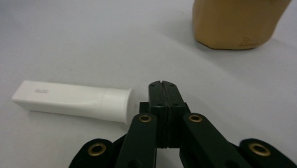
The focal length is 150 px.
Q: What is the depth value of the white tube at (73, 100)? A rough figure will do.
A: I'd estimate 11 centimetres.
Q: What's the physical length of the white tube at (73, 100)? A rough figure will do.
A: Around 9 centimetres long.
Q: For a 0.9 centimetres opening, is the white tube at (73, 100) narrow enough? Reply YES or NO.
A: NO.
